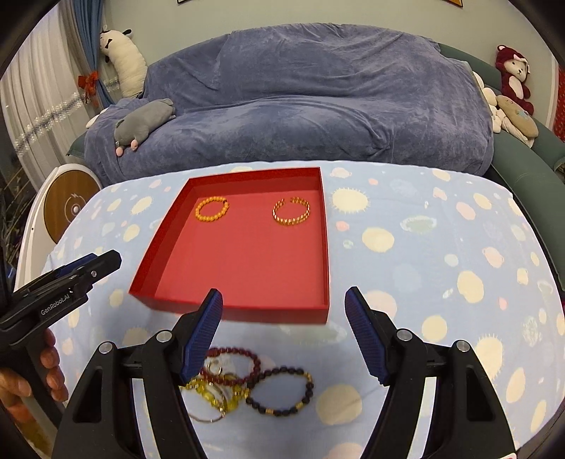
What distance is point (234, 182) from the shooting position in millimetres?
376

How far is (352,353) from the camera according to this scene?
19.8 centimetres

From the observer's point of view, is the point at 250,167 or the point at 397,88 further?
the point at 397,88

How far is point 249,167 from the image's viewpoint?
46.2 cm

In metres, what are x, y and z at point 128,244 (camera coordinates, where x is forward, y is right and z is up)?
(0.349, -0.302, -0.013)

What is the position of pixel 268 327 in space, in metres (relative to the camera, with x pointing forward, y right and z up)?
(0.230, -0.017, -0.100)

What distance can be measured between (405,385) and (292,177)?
1.136 ft

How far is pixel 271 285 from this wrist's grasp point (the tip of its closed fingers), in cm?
13.9

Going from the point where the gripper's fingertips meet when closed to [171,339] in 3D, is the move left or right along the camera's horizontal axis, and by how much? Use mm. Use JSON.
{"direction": "left", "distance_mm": 45}

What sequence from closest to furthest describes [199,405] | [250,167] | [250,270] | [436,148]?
1. [199,405]
2. [250,270]
3. [250,167]
4. [436,148]

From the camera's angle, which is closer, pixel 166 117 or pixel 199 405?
pixel 199 405

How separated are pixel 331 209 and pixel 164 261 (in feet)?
0.903

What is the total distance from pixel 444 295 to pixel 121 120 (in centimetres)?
146.0

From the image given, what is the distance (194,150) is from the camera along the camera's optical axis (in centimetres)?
85.4

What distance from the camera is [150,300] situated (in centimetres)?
22.1

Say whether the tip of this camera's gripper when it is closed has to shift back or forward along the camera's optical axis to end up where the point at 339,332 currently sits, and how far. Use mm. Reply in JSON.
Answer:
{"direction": "forward", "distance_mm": 86}

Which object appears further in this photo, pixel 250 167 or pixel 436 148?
pixel 436 148

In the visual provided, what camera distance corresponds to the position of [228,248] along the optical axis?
31.3cm

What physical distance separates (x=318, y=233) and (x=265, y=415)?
0.245m

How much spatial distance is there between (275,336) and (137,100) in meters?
1.729

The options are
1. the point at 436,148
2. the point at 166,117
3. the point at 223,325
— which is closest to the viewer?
the point at 223,325

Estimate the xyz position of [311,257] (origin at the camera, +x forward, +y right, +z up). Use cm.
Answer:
(28.5, 3.7, -2.6)

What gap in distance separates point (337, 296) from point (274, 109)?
0.882m

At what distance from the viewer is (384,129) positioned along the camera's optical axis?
723 mm

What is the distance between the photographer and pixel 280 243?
12.14 inches

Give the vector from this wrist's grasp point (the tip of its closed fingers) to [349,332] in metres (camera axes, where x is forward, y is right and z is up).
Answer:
(0.085, 0.070, -0.065)

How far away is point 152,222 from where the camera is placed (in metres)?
0.382
